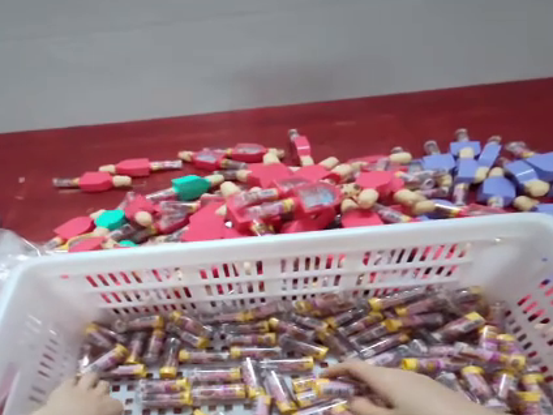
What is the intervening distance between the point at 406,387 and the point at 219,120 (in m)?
1.054

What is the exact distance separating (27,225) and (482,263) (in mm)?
813

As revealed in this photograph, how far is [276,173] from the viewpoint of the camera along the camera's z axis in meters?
0.697

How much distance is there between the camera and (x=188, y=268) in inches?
19.00

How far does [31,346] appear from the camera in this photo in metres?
0.395

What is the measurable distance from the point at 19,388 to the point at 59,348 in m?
0.108

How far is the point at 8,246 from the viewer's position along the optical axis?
0.662 metres

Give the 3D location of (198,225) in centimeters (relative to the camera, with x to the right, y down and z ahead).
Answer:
(-12.2, 3.6, 64.2)

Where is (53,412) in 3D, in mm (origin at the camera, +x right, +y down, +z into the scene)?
(-191, 224, 282)

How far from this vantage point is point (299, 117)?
3.909 feet

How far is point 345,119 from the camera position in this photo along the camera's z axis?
3.832 ft

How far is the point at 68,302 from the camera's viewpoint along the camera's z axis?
0.486m

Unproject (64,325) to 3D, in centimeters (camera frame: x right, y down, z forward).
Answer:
(-27.6, 19.3, 47.4)

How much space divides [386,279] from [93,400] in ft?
1.322

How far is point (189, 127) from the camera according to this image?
3.880ft

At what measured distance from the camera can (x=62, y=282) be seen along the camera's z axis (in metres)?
0.478
